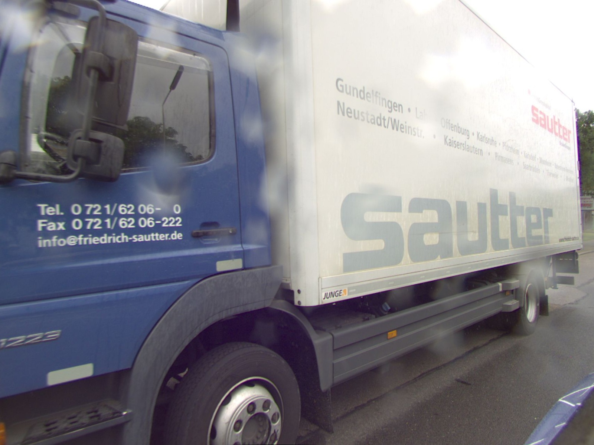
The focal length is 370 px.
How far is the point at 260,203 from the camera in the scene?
2.52 m

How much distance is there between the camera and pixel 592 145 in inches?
979

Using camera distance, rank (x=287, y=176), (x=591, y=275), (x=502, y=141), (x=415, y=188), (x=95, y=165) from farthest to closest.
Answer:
(x=591, y=275), (x=502, y=141), (x=415, y=188), (x=287, y=176), (x=95, y=165)

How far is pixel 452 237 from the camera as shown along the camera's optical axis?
3.45 meters

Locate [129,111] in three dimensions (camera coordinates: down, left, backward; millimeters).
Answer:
(-439, 687, -1469)

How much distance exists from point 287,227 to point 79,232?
1178mm

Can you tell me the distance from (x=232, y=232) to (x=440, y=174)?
2145 mm

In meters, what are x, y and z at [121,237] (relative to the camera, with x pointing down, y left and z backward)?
(0.06, 0.75, -1.54)

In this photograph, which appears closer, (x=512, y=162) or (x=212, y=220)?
(x=212, y=220)

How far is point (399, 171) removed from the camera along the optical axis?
2910 millimetres

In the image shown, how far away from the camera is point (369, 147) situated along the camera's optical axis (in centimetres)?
265

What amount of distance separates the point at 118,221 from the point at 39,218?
0.29m

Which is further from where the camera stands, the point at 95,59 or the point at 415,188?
the point at 415,188

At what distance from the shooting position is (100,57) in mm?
1394

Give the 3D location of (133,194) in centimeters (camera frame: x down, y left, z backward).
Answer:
(-12, 74, -164)

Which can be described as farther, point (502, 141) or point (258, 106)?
point (502, 141)

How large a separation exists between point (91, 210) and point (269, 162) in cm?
101

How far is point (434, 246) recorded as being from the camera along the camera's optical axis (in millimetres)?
3214

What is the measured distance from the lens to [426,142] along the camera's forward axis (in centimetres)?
320

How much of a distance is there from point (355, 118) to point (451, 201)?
58.4 inches

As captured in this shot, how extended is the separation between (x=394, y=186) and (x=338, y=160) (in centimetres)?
65

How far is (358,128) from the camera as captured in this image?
2547 mm

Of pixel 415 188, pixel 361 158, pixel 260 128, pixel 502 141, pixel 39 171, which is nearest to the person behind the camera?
pixel 39 171
